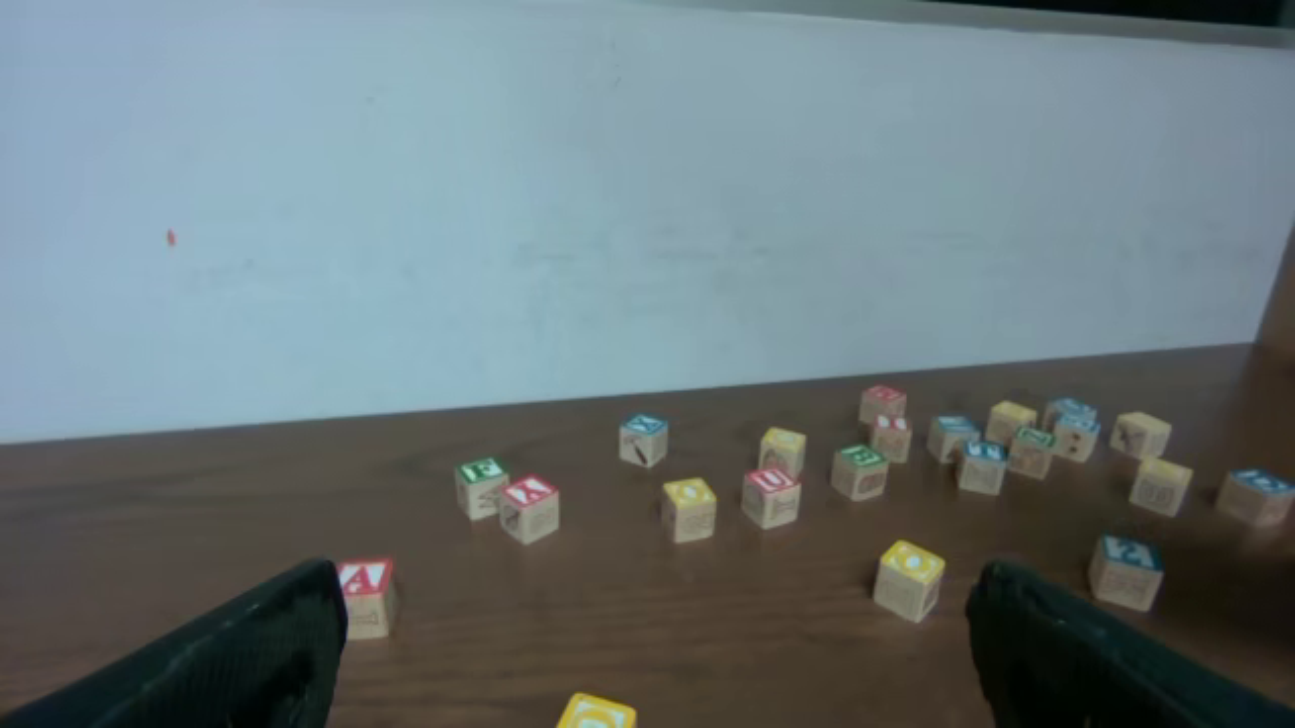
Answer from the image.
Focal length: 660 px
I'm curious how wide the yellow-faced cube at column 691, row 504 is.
1.5 in
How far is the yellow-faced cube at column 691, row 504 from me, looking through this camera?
17.3 in
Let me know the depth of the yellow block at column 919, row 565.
15.1 in
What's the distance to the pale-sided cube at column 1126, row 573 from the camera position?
15.5 in
